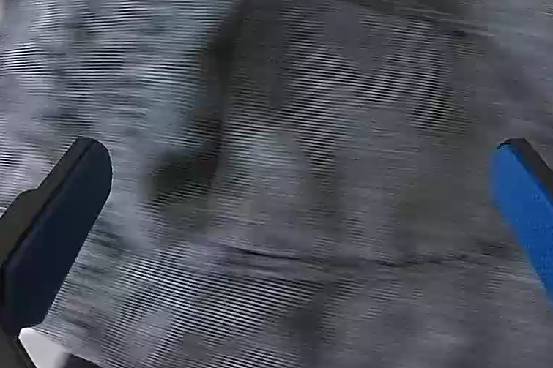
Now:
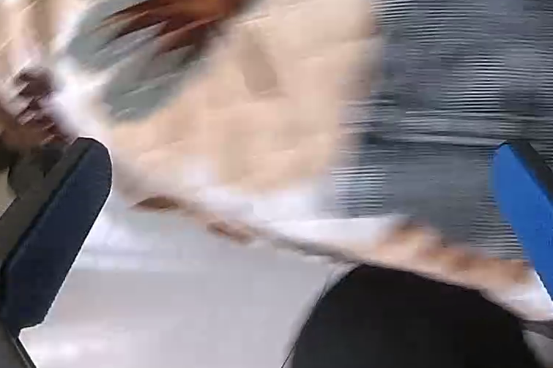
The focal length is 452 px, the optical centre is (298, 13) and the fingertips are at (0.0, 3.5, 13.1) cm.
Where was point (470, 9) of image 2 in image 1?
[8, 120]
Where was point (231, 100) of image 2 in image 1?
out of view
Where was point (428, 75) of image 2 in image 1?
out of view
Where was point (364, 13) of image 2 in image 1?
out of view
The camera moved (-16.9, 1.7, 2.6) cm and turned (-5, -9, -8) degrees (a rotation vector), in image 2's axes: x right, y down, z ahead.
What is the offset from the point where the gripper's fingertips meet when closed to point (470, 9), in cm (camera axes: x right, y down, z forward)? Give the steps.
In image 1: (8, 120)
Lens distortion: too large to triangulate
Depth: about 16.2 cm
Right of the camera: about 6.5 cm
Down from the camera: about -0.2 cm
From the fingertips = (right, down, depth) - fingertips = (6.5, -0.2, 16.2) - (0.0, 3.5, 13.1) = (6.5, -3.7, 3.1) cm
If I closed now, would that point be between the fingertips? no
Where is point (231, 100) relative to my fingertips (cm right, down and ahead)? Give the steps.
In image 1: out of view, so can't triangulate
Depth: about 20.8 cm
Right of the camera: about -3.2 cm
Down from the camera: about 4.1 cm
From the fingertips = (right, down, depth) - fingertips = (-3.2, 4.1, 20.8) - (0.0, 3.5, 13.1) = (-3.2, 0.6, 7.7) cm
If I closed now, would that point be between the fingertips? no
